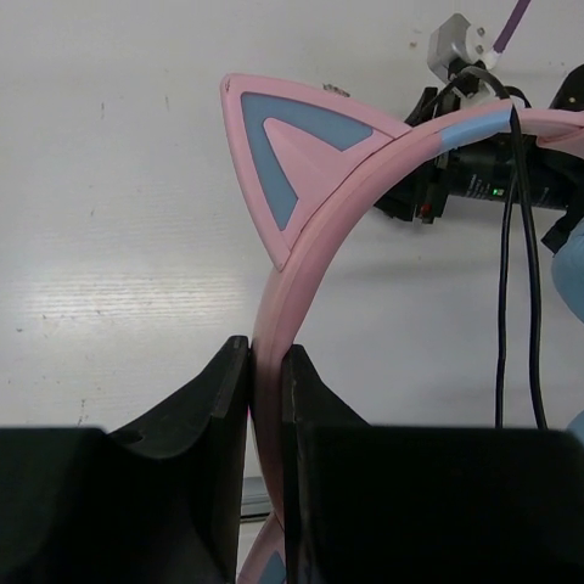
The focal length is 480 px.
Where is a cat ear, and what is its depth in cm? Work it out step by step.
Location: (298, 136)
Opposite edges: (222, 85), (334, 189)
Size in pixels = sqrt((334 - 222)^2 + (189 - 85)^2) = 153 px
True size ≈ 4.2 cm
Distance = focal length * true size / size in pixels = 480 * 4.2 / 153 = 13.2 cm
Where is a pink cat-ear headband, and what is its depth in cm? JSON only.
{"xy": [316, 155], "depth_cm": 13.0}
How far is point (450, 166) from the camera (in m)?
0.38
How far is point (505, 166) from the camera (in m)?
0.37
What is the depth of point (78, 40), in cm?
47.4
